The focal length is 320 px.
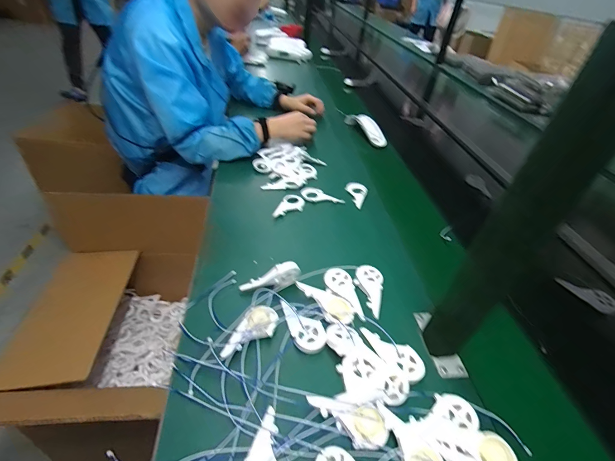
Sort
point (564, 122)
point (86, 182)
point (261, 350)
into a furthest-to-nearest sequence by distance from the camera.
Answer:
point (86, 182) > point (261, 350) > point (564, 122)

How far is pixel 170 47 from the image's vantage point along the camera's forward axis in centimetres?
75.6

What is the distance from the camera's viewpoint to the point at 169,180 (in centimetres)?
97.3

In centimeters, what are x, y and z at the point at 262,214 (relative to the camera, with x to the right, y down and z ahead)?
(-9.5, -3.4, 68.2)

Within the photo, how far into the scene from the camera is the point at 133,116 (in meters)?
0.875

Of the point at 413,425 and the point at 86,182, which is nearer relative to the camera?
the point at 413,425

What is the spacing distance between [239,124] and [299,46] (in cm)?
126.3

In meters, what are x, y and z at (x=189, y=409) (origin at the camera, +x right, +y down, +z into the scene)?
(-0.134, 0.204, 0.369)

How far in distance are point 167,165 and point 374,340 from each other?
2.602 feet

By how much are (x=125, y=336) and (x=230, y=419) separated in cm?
76.9

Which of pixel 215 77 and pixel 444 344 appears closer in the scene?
pixel 444 344

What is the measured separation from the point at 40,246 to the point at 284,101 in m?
1.306

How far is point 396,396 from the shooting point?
15.46 inches

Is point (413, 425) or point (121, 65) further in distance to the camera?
point (121, 65)

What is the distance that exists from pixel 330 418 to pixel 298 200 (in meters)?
0.454

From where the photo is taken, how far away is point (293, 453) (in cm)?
34.5

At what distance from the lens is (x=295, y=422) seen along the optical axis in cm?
36.0

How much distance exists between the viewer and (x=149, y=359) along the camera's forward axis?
36.50 inches

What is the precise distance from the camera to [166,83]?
74.8cm

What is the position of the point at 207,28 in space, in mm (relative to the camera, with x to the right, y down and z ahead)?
(-274, -554, 888)

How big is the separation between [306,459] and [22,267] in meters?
1.611

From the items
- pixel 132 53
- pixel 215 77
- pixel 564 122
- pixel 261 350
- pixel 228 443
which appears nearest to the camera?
pixel 564 122

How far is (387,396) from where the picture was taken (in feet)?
1.278
